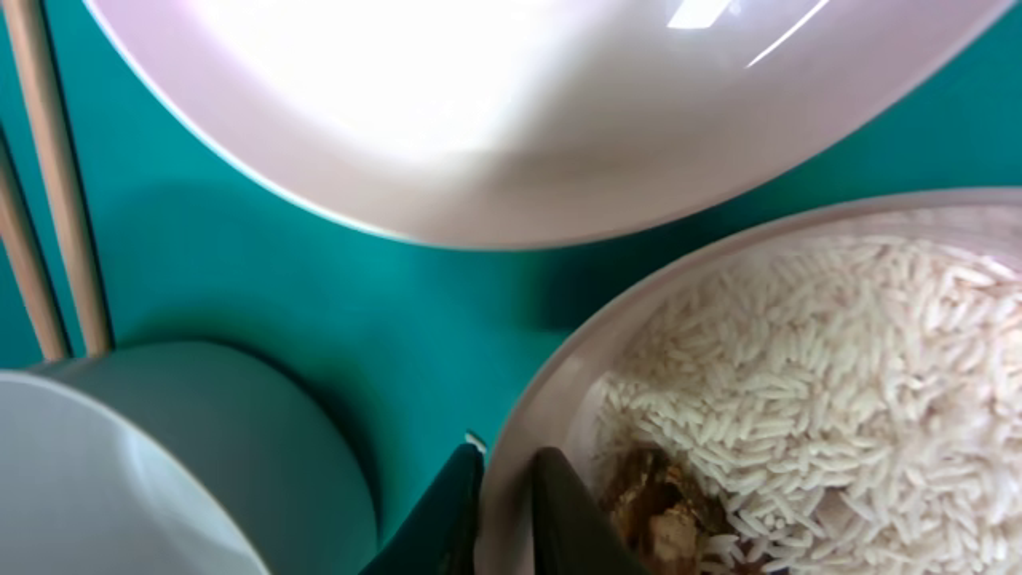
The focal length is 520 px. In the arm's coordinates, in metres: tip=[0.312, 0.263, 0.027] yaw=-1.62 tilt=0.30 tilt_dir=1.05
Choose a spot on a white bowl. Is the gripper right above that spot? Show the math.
White bowl: pixel (463, 122)
Going straight down, the gripper lands at: (542, 392)
Error right in the image ≈ -0.018 m
Error up in the image ≈ 0.062 m
Image right, in the arm's axes = (cos(yaw), sin(yaw)) = (cos(-1.62), sin(-1.62)) = (-0.049, -0.999)
Image up, in the arm's axes = (-sin(yaw), cos(yaw)) = (0.999, -0.049)
Move = error right × image right + error up × image up = -0.018 × (-0.049, -0.999) + 0.062 × (0.999, -0.049) = (0.063, 0.015) m
New position = tip + move = (0.312, 0.263) + (0.063, 0.015) = (0.375, 0.278) m
Length of the move = √(0.063² + 0.015²) = 0.065 m
Lined up (within 0.02 m)? 0.065 ≥ 0.02, so no
